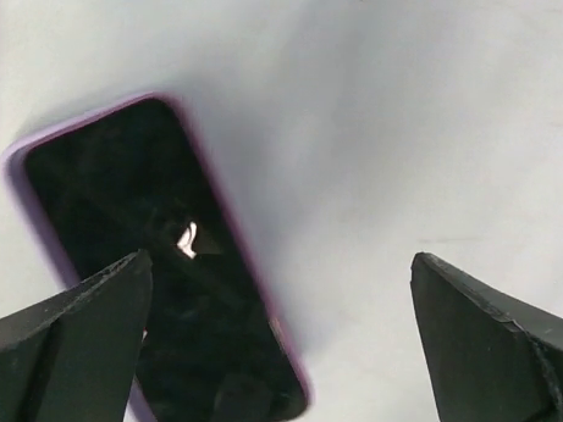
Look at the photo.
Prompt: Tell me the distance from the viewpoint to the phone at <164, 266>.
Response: Estimated at 19.3 centimetres.

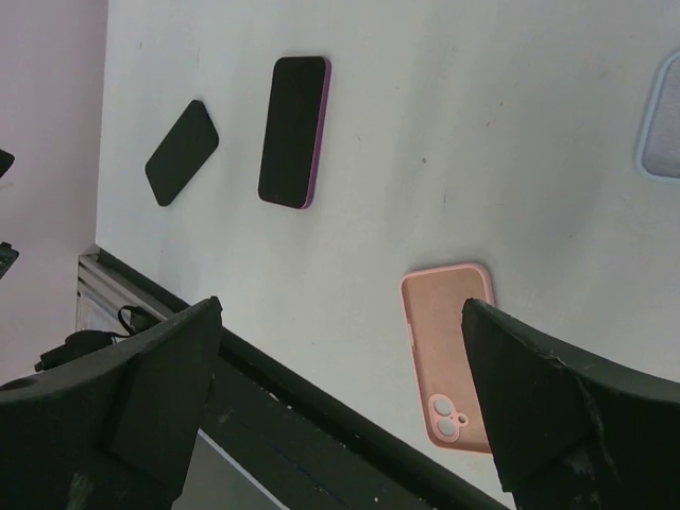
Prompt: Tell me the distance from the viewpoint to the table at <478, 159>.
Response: Estimated at 31.4 centimetres.

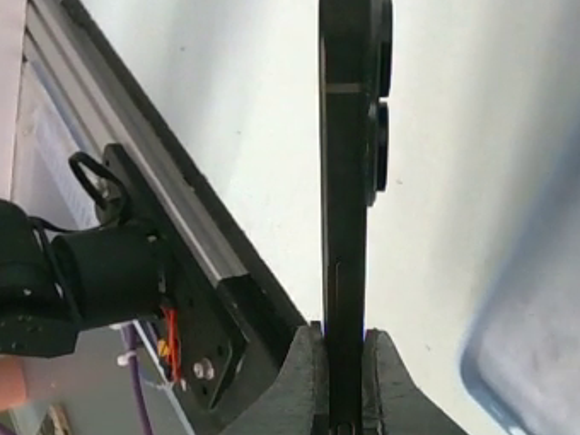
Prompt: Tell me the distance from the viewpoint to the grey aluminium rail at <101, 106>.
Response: Estimated at 52.2 centimetres.

